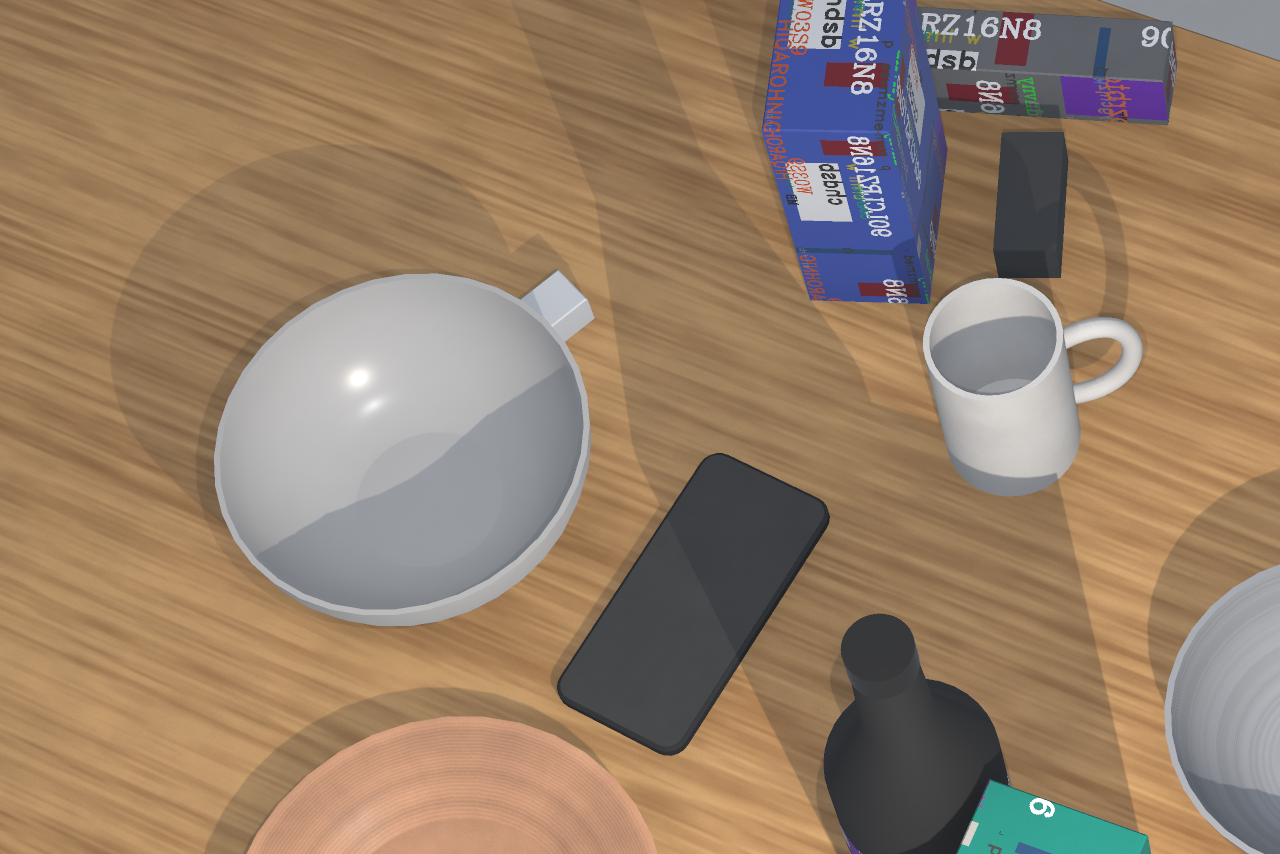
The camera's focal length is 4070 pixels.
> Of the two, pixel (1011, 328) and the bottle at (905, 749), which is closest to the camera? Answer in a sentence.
Of pixel (1011, 328) and the bottle at (905, 749), the camera is closer to the bottle at (905, 749).
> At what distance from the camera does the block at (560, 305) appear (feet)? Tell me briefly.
The block at (560, 305) is at a depth of 6.8 ft.
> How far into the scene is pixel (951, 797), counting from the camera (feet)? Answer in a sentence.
The estimated depth of pixel (951, 797) from the camera is 5.6 ft.
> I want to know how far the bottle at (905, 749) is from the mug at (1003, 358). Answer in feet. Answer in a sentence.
The direct distance between the bottle at (905, 749) and the mug at (1003, 358) works out to 1.2 ft.
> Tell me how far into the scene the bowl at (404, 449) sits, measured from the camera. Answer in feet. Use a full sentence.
The distance between the camera and the bowl at (404, 449) comes out to 6.8 ft.
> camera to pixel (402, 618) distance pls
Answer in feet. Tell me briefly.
Looking through the camera, pixel (402, 618) is about 6.4 ft away.
